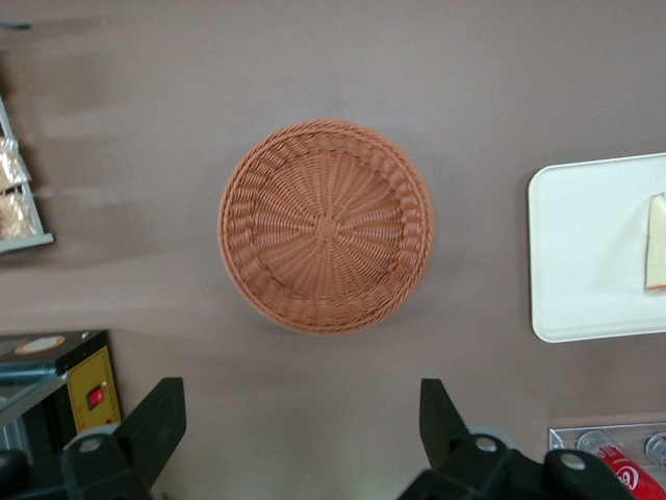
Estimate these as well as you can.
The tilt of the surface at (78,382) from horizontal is 90°.
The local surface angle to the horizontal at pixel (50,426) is 23°.
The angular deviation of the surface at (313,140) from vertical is 29°.
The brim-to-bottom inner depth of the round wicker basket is 5.0 centimetres.
